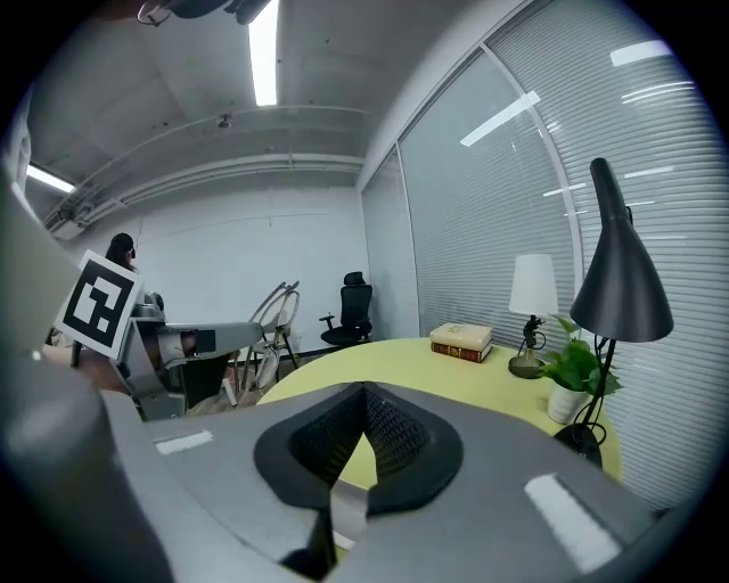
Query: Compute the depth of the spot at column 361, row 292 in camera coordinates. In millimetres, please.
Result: 2211 mm
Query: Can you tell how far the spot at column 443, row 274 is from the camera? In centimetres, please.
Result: 111.3 cm
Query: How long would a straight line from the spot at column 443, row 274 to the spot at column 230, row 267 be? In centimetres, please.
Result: 266.7 cm
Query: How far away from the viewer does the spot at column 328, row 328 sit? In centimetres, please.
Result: 242.8 cm
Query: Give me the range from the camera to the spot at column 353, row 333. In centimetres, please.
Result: 211.5 cm
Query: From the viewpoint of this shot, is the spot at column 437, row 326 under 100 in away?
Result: yes
